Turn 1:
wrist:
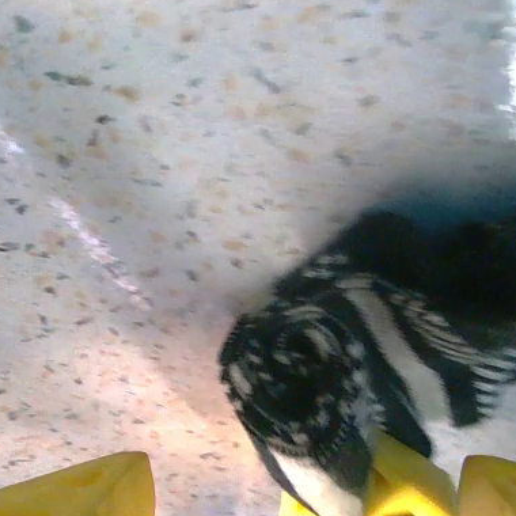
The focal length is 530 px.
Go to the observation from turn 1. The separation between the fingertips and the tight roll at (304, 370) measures 3 centimeters.
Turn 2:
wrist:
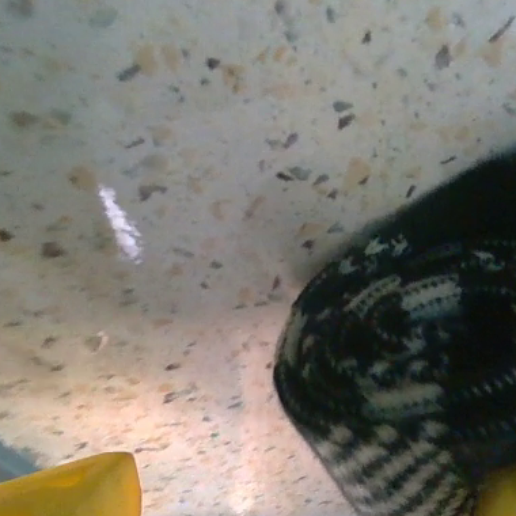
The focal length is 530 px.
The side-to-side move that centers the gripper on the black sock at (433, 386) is 2 centimeters to the right.
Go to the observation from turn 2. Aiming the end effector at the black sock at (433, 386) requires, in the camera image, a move up.
